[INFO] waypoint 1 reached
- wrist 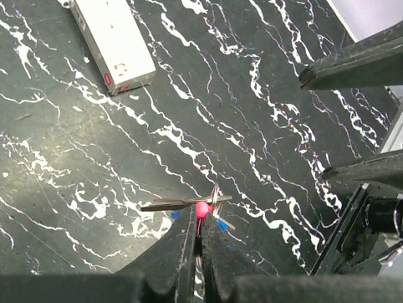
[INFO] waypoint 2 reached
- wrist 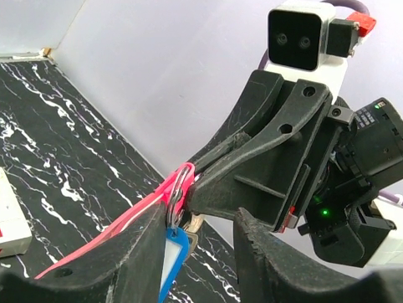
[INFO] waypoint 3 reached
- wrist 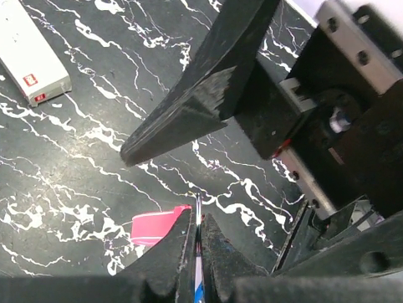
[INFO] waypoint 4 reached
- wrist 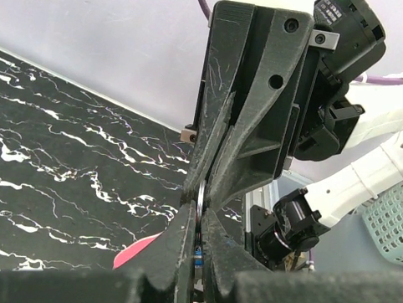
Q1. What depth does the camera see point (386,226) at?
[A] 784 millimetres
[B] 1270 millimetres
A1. A

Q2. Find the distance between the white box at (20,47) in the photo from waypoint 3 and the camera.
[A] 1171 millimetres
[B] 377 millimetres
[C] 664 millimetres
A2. B

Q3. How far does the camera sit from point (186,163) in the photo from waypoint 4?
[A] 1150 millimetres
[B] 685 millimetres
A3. B

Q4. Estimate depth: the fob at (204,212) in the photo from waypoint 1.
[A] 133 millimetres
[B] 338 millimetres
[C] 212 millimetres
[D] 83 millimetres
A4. A

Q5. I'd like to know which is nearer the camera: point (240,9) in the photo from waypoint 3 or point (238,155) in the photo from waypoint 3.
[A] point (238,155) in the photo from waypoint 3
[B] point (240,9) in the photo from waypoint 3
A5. B

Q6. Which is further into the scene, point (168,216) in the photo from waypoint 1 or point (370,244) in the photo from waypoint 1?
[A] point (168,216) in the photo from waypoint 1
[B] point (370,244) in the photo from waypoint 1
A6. B

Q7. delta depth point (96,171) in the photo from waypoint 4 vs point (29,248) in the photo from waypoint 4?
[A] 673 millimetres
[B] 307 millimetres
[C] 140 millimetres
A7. C

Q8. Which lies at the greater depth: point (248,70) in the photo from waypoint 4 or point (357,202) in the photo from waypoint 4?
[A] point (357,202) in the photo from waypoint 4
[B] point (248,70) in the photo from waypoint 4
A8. A

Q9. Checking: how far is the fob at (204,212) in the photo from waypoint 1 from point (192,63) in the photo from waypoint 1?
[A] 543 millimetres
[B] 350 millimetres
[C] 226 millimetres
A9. B

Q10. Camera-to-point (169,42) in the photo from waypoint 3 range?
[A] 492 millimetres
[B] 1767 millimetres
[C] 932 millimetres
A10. A

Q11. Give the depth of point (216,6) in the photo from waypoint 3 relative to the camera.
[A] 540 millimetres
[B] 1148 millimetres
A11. A

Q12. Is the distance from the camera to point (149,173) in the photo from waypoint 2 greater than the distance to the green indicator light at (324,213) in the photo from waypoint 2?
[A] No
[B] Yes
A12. B

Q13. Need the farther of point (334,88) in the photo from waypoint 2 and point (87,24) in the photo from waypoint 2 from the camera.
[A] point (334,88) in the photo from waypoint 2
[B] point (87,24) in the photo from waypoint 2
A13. B

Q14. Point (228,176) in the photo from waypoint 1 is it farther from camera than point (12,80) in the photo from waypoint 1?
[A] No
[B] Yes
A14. B

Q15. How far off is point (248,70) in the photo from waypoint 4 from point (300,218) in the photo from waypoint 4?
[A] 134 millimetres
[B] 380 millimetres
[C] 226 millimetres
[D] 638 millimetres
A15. B

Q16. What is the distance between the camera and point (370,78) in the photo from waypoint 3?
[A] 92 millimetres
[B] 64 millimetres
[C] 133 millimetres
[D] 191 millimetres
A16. C

